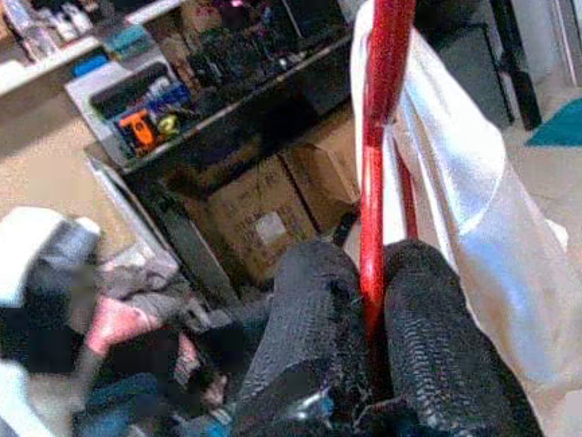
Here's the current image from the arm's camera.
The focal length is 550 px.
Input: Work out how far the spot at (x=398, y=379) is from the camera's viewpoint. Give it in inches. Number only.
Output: 2.5
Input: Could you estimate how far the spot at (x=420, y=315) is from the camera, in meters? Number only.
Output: 0.070
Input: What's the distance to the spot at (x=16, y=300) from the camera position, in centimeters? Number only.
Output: 20.7
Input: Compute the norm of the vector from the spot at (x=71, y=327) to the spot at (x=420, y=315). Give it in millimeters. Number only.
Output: 191
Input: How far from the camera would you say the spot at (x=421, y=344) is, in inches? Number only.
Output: 2.6
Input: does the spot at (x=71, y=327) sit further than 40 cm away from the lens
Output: nope
